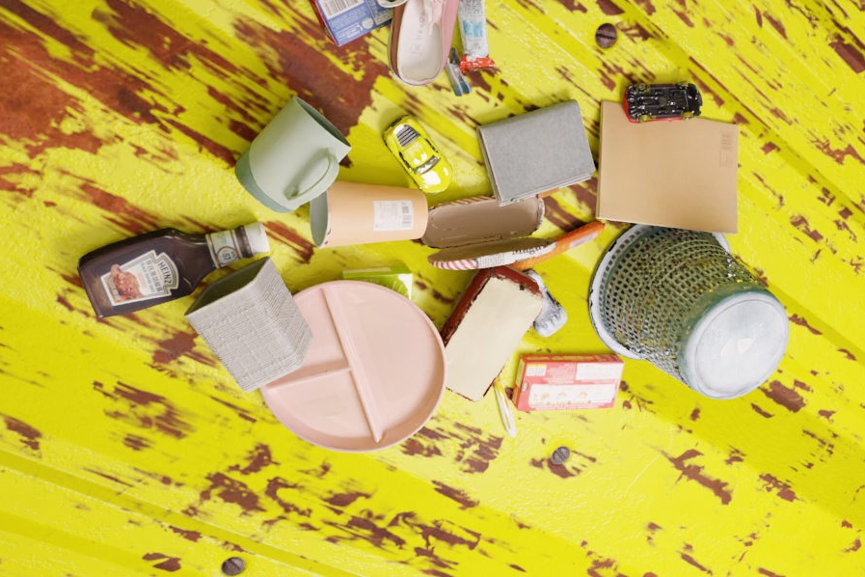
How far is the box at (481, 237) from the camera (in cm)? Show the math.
Endpoints: (421, 240), (543, 219)
Real size: about 14.9 cm
Apparent size = sqrt((543 - 421)^2 + (240 - 219)^2) = 124 px
Focal length: about 880 px
Depth = focal length * real size / apparent size = 880 * 14.9 / 124 = 105.7 cm
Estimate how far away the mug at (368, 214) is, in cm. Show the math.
Endpoints: (310, 217), (428, 206)
Real size: about 13.7 cm
Apparent size = sqrt((428 - 310)^2 + (217 - 206)^2) = 119 px
Depth = focal length * real size / apparent size = 880 * 13.7 / 119 = 101.3 cm
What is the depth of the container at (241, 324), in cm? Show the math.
Endpoints: (223, 276), (279, 378)
Real size: about 12.9 cm
Apparent size = sqrt((279 - 223)^2 + (378 - 276)^2) = 116 px
Depth = focal length * real size / apparent size = 880 * 12.9 / 116 = 97.9 cm
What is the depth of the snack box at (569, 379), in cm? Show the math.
Endpoints: (518, 381), (621, 380)
Real size: about 14.4 cm
Apparent size = sqrt((621 - 518)^2 + (381 - 380)^2) = 103 px
Depth = focal length * real size / apparent size = 880 * 14.4 / 103 = 123.0 cm
